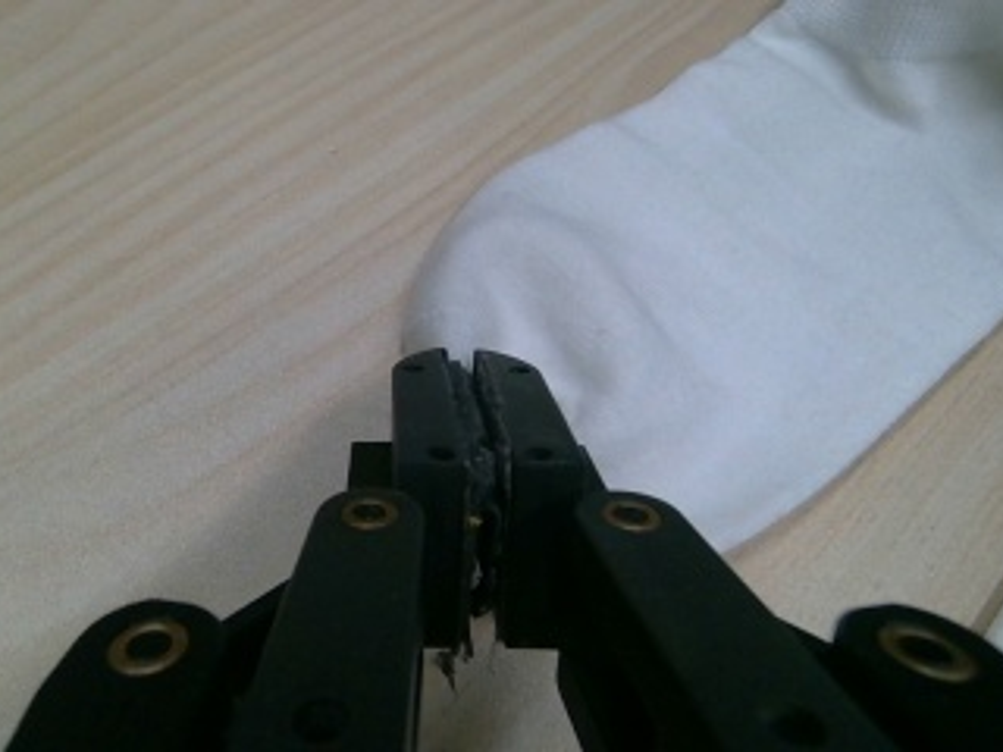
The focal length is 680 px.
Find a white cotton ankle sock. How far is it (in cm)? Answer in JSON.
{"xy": [747, 258], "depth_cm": 12.5}
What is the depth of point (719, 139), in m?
0.143
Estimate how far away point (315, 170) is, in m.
0.140
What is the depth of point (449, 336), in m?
0.105
